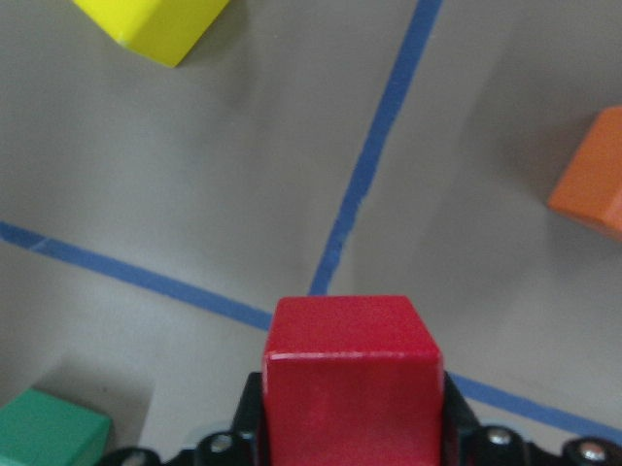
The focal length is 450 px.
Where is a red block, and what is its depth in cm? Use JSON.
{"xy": [352, 375], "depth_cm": 12.8}
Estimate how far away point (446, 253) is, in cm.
23.1
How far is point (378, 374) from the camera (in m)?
0.128
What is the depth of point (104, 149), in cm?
23.2
